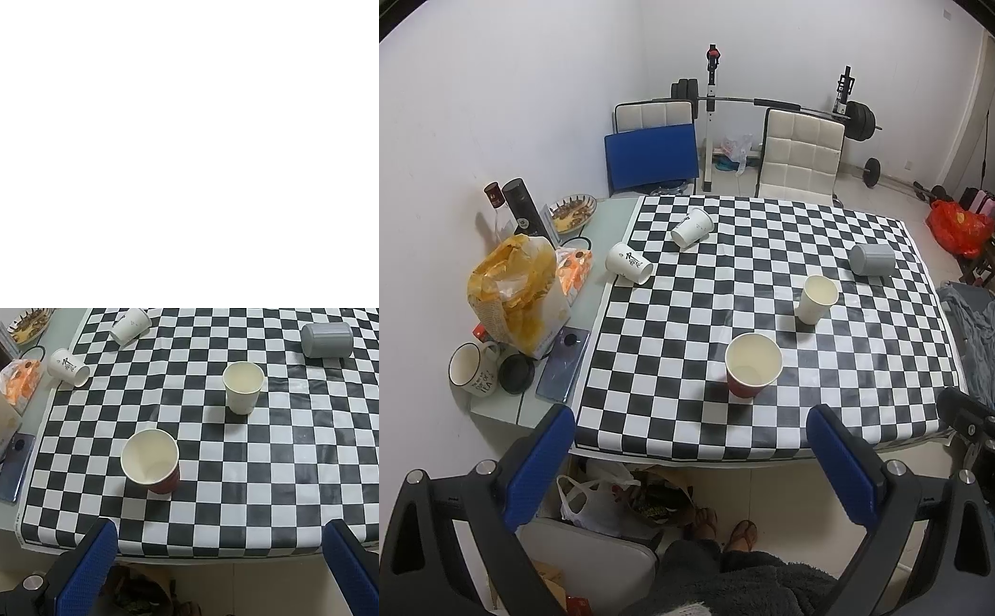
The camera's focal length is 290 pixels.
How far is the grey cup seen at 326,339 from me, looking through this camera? About 543 mm.
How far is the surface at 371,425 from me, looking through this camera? About 532 mm.
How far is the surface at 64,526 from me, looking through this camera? About 534 mm.
